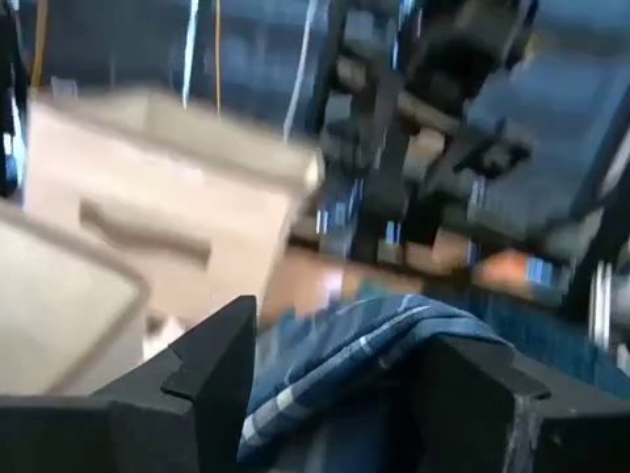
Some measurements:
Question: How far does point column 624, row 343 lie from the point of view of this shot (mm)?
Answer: 786 millimeters

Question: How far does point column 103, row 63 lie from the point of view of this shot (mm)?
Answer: 2919 millimeters

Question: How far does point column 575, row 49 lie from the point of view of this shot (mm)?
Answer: 2810 millimeters

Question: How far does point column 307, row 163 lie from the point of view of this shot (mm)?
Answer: 623 millimeters

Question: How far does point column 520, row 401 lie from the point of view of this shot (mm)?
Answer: 60 millimeters

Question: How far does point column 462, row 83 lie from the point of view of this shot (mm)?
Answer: 364 millimeters

